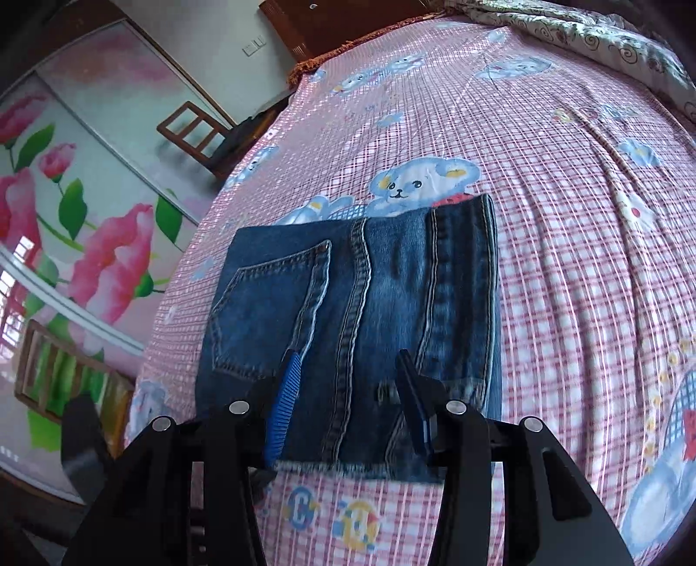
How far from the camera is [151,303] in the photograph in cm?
109.3

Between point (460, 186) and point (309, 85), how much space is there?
928 mm

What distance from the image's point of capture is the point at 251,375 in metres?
0.196

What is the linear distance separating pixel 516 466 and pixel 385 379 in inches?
3.70

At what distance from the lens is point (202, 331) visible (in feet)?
1.058

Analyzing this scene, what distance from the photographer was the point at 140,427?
0.309 metres

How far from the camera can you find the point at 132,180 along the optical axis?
3.292 feet

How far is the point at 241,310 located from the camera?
239mm

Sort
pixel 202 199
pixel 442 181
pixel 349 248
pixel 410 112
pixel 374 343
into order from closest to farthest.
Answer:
pixel 374 343
pixel 349 248
pixel 442 181
pixel 410 112
pixel 202 199

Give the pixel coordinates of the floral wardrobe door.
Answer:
(65, 217)

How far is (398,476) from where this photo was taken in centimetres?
11.6

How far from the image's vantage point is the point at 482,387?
0.376 ft

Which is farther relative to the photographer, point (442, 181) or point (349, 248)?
point (442, 181)

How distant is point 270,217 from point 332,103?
1.385 ft

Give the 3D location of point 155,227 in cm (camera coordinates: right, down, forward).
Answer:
(-103.0, -34.9, 114.5)

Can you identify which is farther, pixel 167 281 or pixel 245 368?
pixel 167 281

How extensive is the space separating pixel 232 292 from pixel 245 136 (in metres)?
1.171

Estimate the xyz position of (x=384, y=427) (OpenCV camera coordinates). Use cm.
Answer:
(1.9, 7.1, 12.9)
